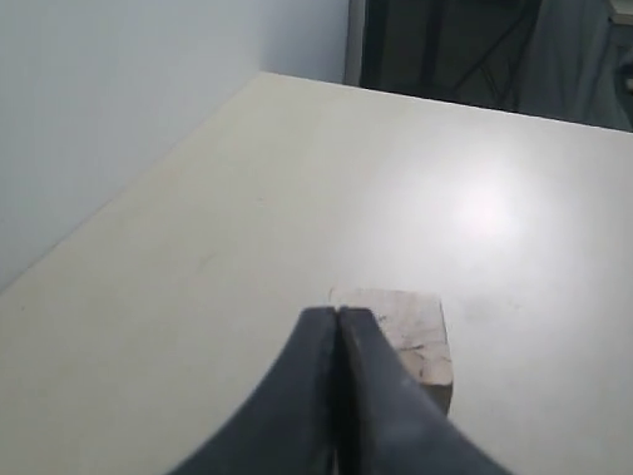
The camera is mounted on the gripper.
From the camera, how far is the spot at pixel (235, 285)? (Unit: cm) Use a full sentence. From where the picture was taken, the spot at pixel (235, 285) is about 56.4 cm away.
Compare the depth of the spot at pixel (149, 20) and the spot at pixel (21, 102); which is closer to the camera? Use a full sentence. Between the spot at pixel (21, 102) and the spot at pixel (149, 20), the nearer to the camera turns out to be the spot at pixel (21, 102).
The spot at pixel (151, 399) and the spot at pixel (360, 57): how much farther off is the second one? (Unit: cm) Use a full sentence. The offset in depth of the spot at pixel (360, 57) relative to the spot at pixel (151, 399) is 92.7 cm.
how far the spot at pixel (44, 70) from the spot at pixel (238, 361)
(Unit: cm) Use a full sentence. Between the spot at pixel (44, 70) and the spot at pixel (238, 361), the distance is 29.5 cm.
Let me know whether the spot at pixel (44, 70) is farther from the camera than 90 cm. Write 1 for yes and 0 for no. 0
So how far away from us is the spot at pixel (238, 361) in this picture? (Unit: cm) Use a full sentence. The spot at pixel (238, 361) has a depth from the camera of 49.3 cm.
